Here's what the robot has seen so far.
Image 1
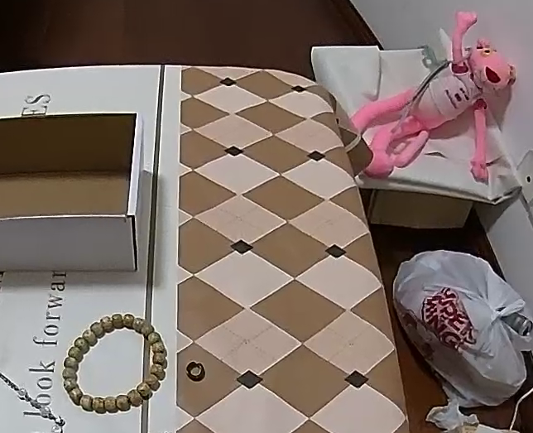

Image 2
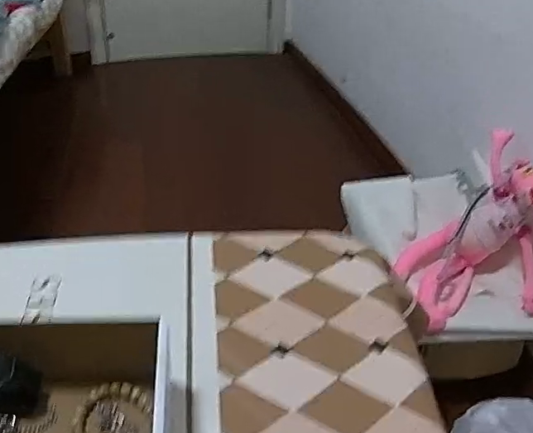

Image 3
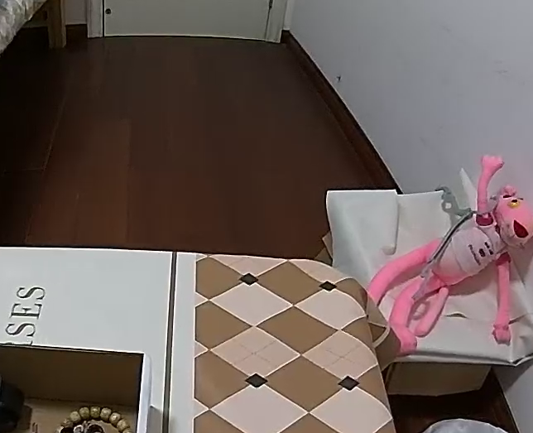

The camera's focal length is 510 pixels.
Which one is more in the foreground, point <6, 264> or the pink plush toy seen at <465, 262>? Point <6, 264>
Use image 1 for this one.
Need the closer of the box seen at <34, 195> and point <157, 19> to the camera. The box seen at <34, 195>
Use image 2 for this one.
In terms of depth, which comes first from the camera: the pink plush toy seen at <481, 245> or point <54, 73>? The pink plush toy seen at <481, 245>
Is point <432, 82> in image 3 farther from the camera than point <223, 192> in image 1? Yes
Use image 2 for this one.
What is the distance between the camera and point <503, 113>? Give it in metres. 0.977 metres
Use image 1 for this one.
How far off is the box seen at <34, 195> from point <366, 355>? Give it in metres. 0.326 metres
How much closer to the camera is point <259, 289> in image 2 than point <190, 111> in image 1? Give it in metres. 0.081 metres
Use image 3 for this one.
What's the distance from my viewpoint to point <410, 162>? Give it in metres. 1.367 metres
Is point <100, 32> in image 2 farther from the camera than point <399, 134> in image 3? Yes
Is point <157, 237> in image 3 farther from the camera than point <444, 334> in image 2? Yes
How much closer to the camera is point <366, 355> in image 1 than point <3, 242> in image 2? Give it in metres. 0.825 metres
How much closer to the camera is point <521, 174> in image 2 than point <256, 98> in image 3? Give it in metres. 1.102 metres
